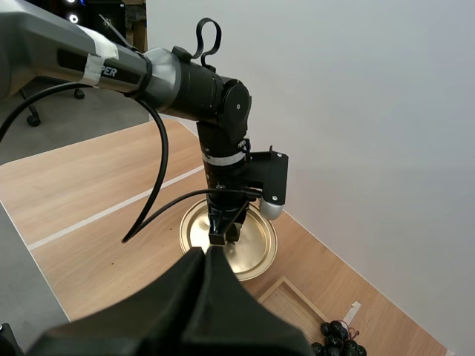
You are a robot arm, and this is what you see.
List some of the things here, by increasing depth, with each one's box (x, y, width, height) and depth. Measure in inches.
- gold metal plate: [180, 200, 98, 80], 19.3 in
- wooden tray: [258, 277, 71, 67], 19.7 in
- office chair: [19, 79, 66, 48], 65.5 in

